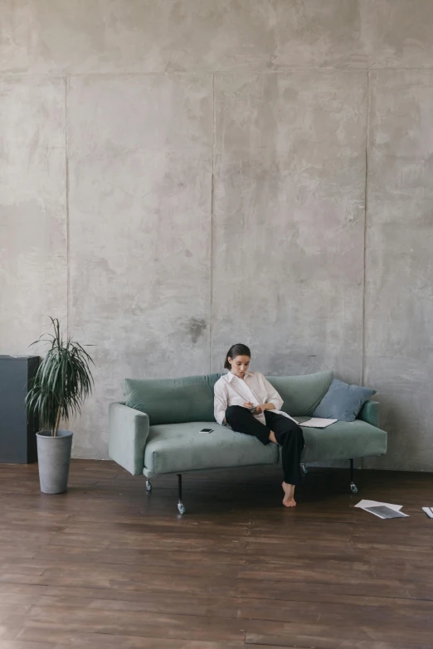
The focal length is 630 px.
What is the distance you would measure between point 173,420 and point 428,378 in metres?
2.36

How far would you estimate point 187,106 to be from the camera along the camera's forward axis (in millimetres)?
5914

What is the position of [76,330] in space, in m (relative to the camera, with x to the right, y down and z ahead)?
(-1.35, 0.06, 6.11)

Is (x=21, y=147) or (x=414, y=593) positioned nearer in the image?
(x=414, y=593)

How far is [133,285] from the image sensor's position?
6.02 meters

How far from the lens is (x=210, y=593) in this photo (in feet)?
10.4

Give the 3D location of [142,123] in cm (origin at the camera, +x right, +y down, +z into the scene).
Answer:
(-70, -191, 596)

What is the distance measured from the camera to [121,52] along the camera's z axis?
19.6ft

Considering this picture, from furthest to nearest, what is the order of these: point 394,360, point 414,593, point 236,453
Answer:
point 394,360 > point 236,453 > point 414,593

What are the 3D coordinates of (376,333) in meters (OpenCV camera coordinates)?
(1.47, 0.08, 5.78)

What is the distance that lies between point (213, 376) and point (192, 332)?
649 millimetres

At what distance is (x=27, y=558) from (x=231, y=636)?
142 cm

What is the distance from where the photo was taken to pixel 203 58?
588cm

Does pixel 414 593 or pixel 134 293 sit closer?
pixel 414 593

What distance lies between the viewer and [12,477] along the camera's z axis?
540 centimetres

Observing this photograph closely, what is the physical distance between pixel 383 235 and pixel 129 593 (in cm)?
390

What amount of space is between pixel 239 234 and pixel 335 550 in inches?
122

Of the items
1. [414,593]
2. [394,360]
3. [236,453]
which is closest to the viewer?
[414,593]

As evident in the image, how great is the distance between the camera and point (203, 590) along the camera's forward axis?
10.5 feet

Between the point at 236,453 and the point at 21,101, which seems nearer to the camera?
the point at 236,453

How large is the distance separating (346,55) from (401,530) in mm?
4134

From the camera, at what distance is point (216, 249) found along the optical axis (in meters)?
5.91

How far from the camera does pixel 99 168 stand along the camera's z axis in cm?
602
